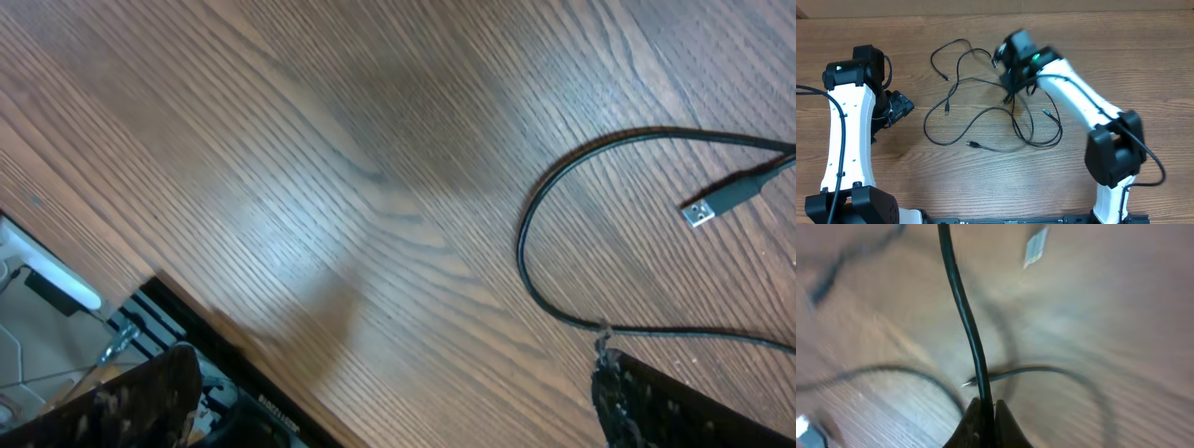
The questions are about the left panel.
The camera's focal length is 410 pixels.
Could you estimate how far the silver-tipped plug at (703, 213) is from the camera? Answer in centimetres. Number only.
23.7
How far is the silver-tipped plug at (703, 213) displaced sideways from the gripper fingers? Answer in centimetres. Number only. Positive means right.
18.0
